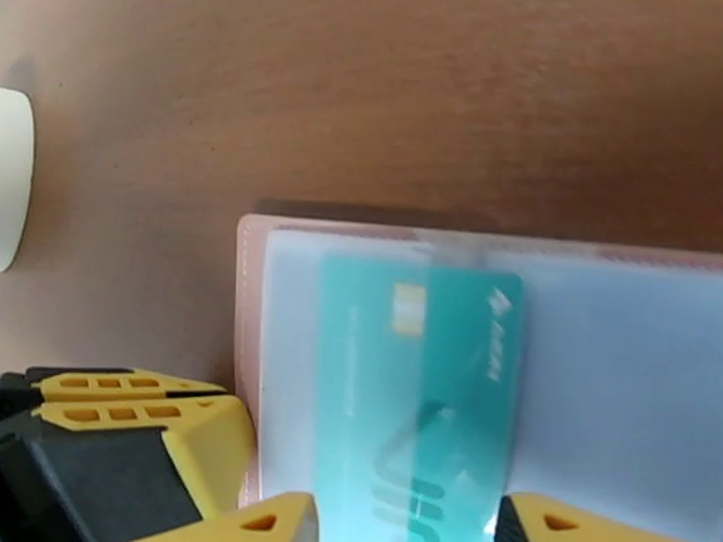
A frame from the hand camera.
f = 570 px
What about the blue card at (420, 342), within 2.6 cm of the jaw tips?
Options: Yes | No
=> No
